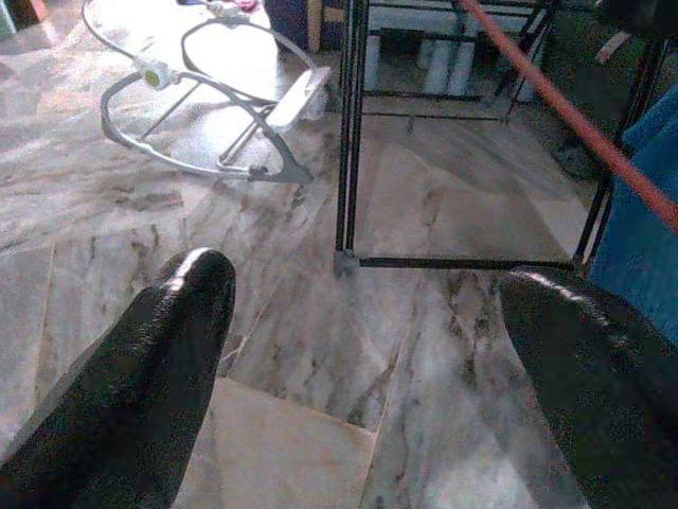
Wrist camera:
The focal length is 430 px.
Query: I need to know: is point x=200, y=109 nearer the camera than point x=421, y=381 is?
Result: No.
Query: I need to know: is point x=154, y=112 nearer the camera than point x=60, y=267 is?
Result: No.
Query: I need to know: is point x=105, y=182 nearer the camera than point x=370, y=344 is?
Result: No.
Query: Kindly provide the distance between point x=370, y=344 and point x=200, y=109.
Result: 950 millimetres.
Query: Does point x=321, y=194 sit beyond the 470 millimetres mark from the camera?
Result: Yes.
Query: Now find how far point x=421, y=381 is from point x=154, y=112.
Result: 1119 millimetres.
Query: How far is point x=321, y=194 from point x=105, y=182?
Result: 561 millimetres.
